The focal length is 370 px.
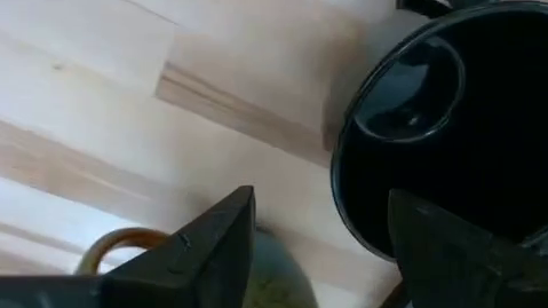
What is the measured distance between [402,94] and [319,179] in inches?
3.06

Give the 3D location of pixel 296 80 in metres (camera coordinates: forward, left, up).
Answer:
(0.217, -0.014, 0.043)

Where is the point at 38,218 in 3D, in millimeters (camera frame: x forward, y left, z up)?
(254, 156, -42)

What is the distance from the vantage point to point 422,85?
20.3 cm

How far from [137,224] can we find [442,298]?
0.23 m

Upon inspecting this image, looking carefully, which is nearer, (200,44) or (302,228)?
(200,44)

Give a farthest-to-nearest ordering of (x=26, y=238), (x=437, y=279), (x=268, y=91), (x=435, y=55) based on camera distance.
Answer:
(x=26, y=238) → (x=268, y=91) → (x=435, y=55) → (x=437, y=279)

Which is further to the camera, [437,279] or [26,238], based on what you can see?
[26,238]

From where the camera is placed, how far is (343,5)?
0.20 m

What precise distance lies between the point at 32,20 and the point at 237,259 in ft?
0.60

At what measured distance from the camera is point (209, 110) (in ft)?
0.73

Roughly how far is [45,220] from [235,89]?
0.518ft

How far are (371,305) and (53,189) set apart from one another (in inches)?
9.93

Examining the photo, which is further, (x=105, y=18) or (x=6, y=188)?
(x=6, y=188)

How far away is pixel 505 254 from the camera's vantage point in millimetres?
64

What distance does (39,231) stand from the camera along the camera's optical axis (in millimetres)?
260

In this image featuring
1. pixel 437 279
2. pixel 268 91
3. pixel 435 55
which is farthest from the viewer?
pixel 268 91

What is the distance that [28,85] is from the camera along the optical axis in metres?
0.21

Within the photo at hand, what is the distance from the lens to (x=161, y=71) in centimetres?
21.1

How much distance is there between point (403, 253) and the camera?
0.306 feet

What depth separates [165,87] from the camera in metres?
0.21

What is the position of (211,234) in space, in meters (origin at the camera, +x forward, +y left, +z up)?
(0.076, 0.013, -0.016)

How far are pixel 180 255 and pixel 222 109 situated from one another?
16.2 centimetres
